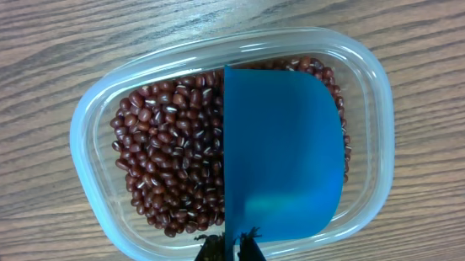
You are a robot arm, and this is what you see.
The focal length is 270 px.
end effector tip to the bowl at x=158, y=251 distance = 8.3cm.
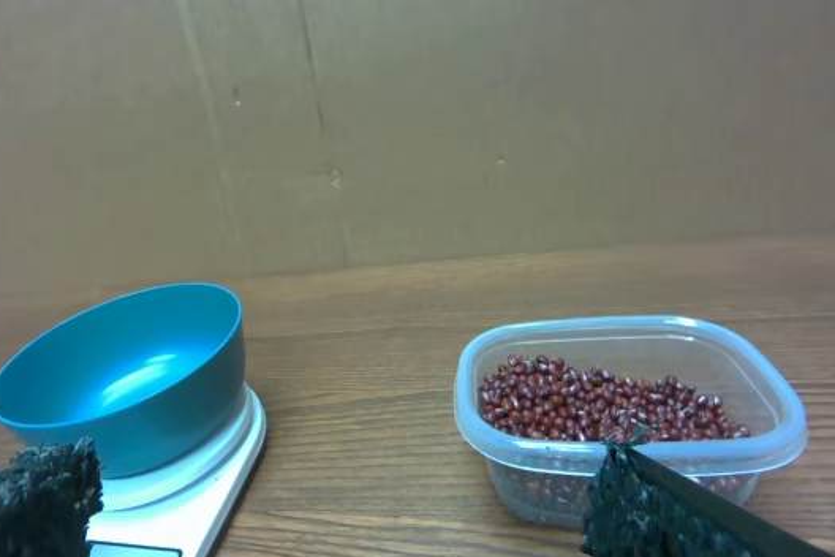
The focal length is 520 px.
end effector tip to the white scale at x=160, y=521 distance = 26.3cm.
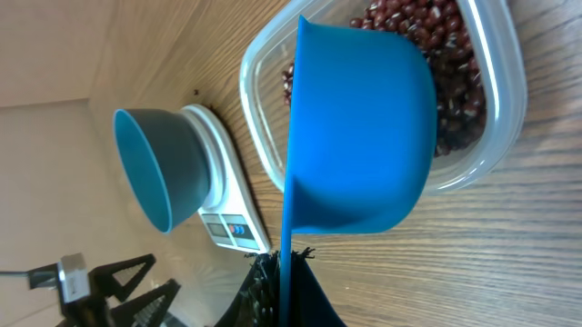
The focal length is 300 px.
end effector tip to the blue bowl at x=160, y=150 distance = 26.3cm.
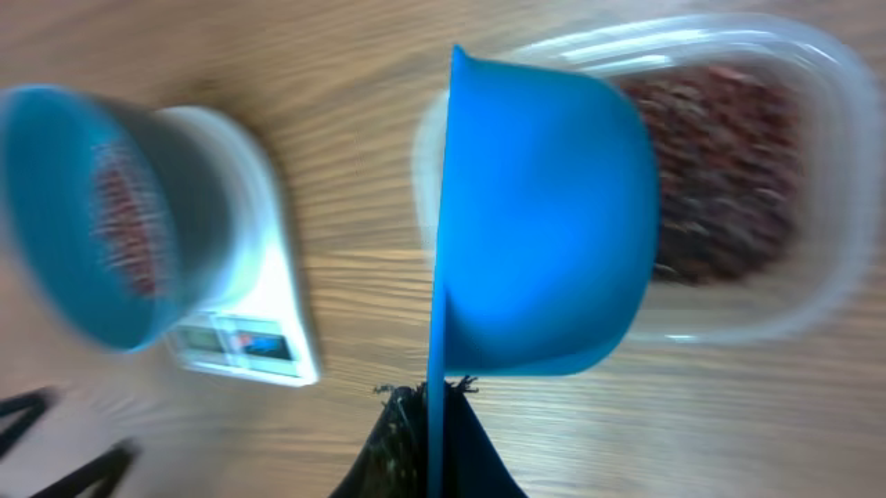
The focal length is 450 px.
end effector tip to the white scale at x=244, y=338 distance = 31.5cm.
